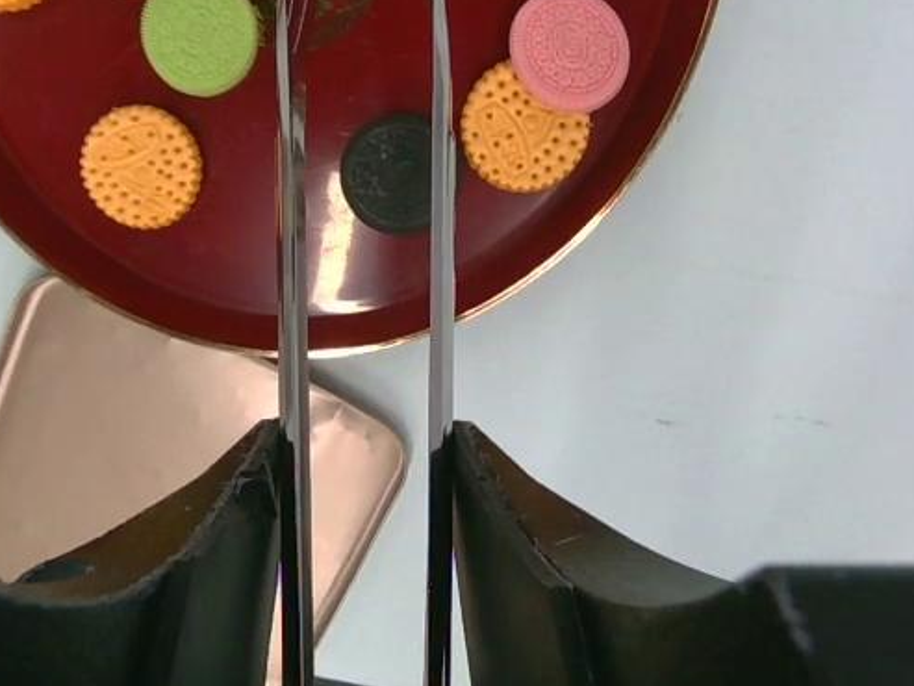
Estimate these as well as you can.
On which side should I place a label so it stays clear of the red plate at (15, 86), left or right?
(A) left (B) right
B
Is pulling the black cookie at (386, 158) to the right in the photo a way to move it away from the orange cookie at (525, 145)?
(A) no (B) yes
A
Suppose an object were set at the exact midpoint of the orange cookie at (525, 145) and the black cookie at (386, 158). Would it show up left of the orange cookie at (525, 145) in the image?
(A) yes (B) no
A
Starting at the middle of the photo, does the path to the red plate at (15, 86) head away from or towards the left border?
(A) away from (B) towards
B
